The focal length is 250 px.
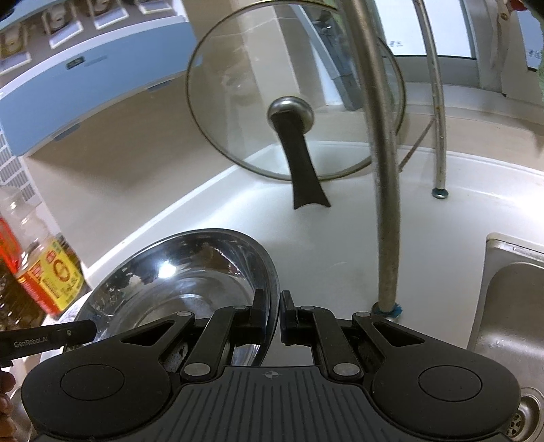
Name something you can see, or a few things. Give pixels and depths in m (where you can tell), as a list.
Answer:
- steel sink (510, 306)
- curved metal faucet pipe (384, 170): 0.128 m

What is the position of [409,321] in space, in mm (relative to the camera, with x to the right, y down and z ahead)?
(131, 81, 199)

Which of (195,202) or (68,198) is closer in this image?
(68,198)

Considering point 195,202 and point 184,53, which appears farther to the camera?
point 195,202

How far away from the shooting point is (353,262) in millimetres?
283

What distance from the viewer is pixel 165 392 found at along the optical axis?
4.6 centimetres

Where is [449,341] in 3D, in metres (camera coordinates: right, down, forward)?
(0.160, 0.094, 0.167)

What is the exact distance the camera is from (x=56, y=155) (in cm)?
26.6

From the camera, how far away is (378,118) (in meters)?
0.11

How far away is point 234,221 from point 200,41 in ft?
0.98

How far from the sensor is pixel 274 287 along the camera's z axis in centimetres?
13.9

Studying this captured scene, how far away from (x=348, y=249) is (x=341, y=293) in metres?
0.07

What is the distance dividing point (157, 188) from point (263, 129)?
268mm

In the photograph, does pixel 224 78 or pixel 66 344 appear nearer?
pixel 66 344

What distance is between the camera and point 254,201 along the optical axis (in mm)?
477

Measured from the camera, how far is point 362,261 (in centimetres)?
27.9

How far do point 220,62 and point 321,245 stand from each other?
15.50 inches

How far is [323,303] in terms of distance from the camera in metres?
0.25
